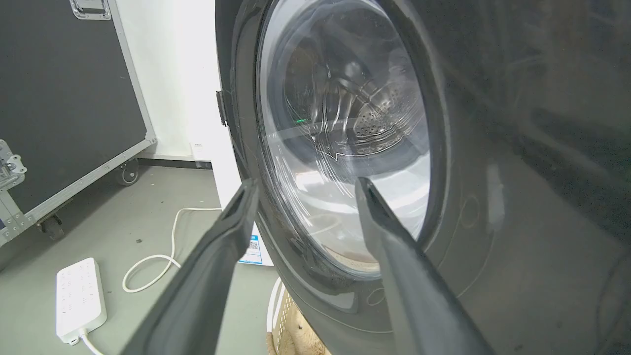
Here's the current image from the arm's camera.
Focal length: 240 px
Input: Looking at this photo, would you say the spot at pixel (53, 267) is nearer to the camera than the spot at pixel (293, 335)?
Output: No
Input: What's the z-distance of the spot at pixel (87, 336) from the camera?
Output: 51.8 centimetres
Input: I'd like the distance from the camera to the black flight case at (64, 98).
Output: 71.7 centimetres
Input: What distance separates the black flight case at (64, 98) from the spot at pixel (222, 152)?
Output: 66.8 centimetres
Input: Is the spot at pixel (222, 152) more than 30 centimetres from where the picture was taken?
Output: Yes
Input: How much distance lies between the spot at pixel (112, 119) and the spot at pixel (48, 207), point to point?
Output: 37.4 centimetres
